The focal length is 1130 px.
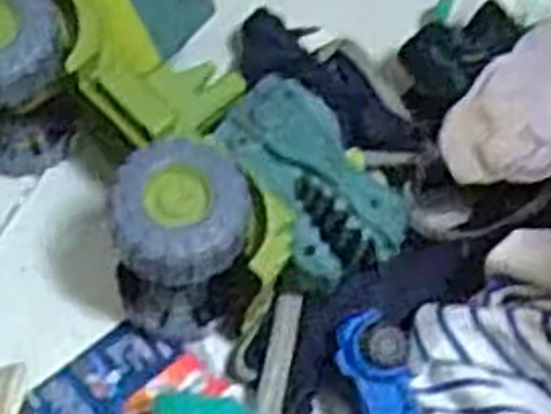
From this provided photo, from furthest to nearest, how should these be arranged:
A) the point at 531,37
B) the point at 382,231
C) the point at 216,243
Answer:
1. the point at 531,37
2. the point at 382,231
3. the point at 216,243

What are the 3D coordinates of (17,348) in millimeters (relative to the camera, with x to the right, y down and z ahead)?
(-124, 68, 536)

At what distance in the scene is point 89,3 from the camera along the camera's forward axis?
517 millimetres

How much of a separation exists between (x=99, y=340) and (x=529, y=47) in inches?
10.16

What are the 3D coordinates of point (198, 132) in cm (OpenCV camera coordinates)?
(-3.5, -3.4, 51.7)

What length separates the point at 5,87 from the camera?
488mm

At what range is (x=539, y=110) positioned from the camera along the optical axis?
0.551 metres

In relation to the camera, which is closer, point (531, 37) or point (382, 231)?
point (382, 231)

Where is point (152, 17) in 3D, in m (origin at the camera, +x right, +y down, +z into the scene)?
(-0.059, -0.091, 0.544)

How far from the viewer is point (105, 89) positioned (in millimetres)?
500

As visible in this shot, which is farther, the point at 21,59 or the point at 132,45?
the point at 132,45

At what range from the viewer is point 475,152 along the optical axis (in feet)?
1.741

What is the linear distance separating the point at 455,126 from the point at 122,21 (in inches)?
6.45

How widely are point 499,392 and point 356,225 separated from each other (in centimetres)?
9.7

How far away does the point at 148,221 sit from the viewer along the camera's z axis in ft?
1.496

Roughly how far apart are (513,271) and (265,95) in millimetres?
135

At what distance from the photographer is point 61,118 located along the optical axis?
572 millimetres

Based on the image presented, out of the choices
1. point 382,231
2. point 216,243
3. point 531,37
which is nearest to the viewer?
point 216,243

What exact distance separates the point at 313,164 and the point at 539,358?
13.2 cm

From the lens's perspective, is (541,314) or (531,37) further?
(531,37)

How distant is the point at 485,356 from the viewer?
0.510m

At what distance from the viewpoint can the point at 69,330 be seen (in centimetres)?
54.4

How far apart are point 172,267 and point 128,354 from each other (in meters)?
0.104
